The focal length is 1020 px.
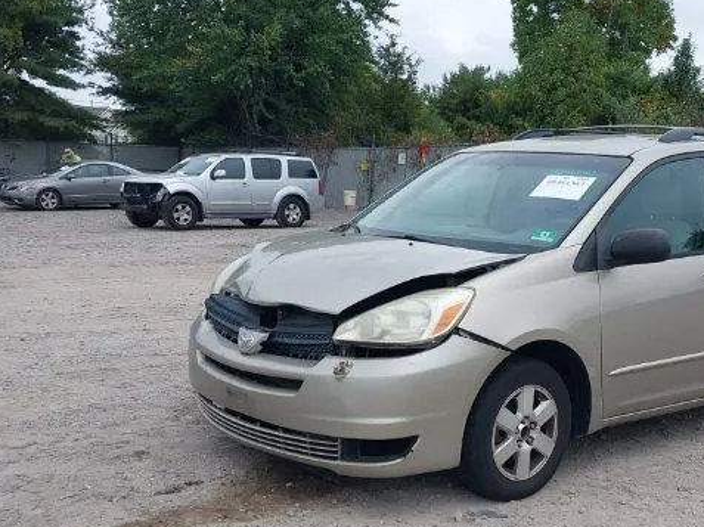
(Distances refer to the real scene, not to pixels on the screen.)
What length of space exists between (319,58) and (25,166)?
1310cm

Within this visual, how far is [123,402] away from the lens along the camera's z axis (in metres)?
6.70

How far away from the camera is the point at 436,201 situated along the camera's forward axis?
236 inches

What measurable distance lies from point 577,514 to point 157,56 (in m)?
35.2

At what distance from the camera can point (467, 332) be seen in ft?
15.2

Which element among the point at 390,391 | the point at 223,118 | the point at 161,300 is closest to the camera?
the point at 390,391

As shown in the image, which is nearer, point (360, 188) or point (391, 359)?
point (391, 359)

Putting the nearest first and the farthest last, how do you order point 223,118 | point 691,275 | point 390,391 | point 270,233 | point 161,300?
1. point 390,391
2. point 691,275
3. point 161,300
4. point 270,233
5. point 223,118

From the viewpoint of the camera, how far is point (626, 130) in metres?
6.61

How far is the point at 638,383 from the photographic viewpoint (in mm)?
5318

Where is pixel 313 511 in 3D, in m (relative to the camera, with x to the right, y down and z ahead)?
(-0.18, 1.16, 4.75)

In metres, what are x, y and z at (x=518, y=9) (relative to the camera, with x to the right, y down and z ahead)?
(7.29, -11.07, 44.42)

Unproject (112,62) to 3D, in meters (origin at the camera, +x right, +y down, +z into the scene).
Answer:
(-9.72, -8.19, 43.21)

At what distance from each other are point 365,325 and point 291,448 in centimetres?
70

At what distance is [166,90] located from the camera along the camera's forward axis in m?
40.9

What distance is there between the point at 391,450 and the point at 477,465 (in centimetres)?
43

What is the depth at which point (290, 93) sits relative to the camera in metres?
37.8

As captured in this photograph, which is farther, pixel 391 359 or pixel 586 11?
pixel 586 11

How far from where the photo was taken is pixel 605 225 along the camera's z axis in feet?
17.2

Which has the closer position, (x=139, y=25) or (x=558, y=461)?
(x=558, y=461)

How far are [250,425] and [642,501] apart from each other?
1.98 meters

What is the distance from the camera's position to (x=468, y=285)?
4.76 meters

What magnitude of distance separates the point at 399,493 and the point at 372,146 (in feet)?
98.3
